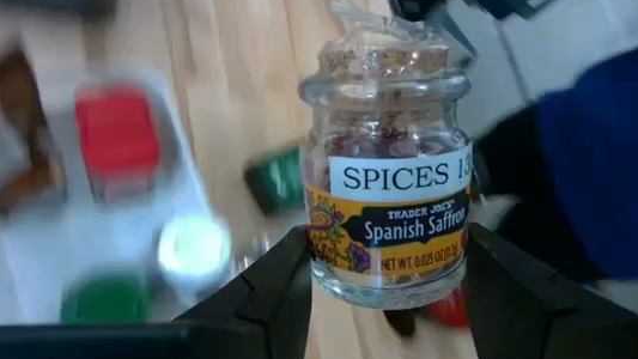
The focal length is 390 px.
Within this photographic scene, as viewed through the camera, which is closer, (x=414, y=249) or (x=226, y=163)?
(x=414, y=249)

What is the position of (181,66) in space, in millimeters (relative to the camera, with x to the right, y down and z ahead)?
(-143, -119, 414)

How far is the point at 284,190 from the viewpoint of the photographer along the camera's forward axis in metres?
0.38

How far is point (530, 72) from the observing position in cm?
231.7

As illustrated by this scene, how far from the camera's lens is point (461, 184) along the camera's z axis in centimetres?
8.0

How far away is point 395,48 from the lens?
75 mm

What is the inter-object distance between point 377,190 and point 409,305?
2.9cm

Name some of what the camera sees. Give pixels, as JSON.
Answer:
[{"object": "glass spice jar", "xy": [387, 194]}]

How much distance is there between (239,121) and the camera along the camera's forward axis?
422 mm

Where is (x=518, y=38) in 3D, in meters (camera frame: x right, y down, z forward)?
(1.283, -0.903, 2.373)

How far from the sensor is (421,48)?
75 mm

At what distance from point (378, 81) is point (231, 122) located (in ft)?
1.19

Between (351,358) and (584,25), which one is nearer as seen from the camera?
(351,358)

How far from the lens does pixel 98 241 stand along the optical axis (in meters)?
0.33

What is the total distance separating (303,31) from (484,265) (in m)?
0.47

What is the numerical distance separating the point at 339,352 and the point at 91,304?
0.24 meters

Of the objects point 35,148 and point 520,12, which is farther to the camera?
point 520,12

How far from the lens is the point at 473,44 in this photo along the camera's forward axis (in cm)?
214.1
